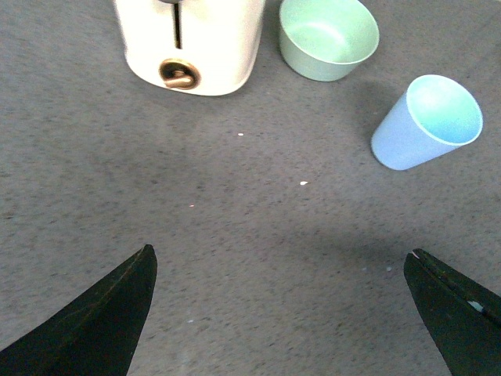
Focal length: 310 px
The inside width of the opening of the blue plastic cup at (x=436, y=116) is 7.3cm.
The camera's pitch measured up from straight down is 24 deg.
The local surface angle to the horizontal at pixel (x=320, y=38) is 5 deg.
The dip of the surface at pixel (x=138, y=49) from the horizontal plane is 89 deg.
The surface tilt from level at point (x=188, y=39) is 87 deg.
